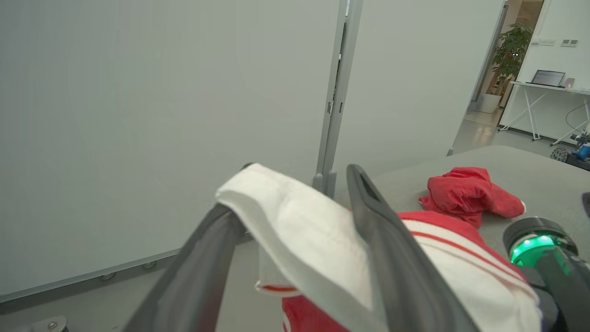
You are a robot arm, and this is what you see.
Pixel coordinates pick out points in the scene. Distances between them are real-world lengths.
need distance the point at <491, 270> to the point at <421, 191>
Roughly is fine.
The segment joining the point at <491, 270> and the point at <421, 191> has a length of 48 cm.
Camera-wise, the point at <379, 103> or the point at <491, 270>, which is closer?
Between the point at <379, 103> and the point at <491, 270>, the one that comes first in depth is the point at <491, 270>.
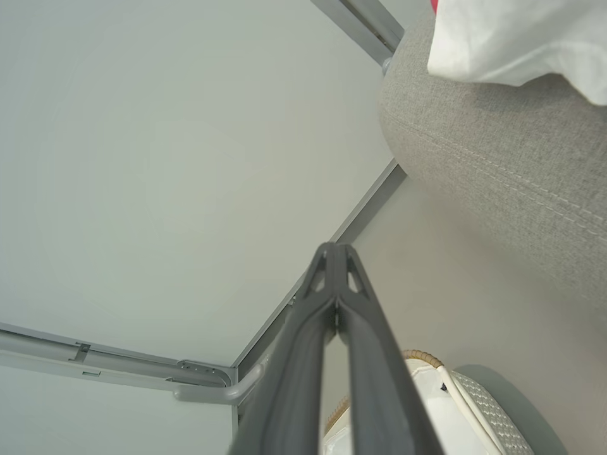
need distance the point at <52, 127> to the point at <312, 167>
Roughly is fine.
The segment joining the point at <52, 127> and the point at <312, 167> has a length of 48 cm.
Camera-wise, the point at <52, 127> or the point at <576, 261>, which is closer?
Between the point at <52, 127> and the point at <576, 261>, the one that comes first in depth is the point at <576, 261>.
